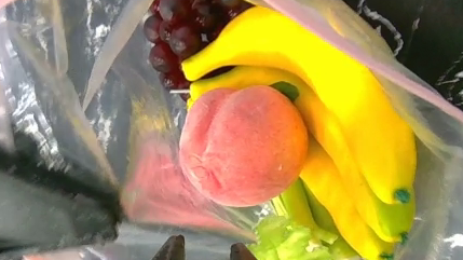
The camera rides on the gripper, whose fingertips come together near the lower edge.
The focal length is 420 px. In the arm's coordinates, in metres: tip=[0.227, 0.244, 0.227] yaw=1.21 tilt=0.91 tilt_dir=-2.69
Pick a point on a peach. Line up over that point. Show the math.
Peach: pixel (243, 140)
Spot straight below the gripper: (347, 183)
Error right in the image ≈ -0.042 m
Error up in the image ≈ 0.024 m
Image right, in the arm's axes = (cos(yaw), sin(yaw)) = (cos(1.21), sin(1.21)) = (0.353, 0.936)
Image up, in the arm's axes = (-sin(yaw), cos(yaw)) = (-0.936, 0.353)
Move = error right × image right + error up × image up = -0.042 × (0.353, 0.936) + 0.024 × (-0.936, 0.353) = (-0.037, -0.031) m
Goal = tip + move = (0.227, 0.244) + (-0.037, -0.031) = (0.190, 0.213) m
Length of the move = √((-0.037)² + (-0.031)²) = 0.048 m
Lined up already (within 0.02 m)? 0.048 ≥ 0.02, so no
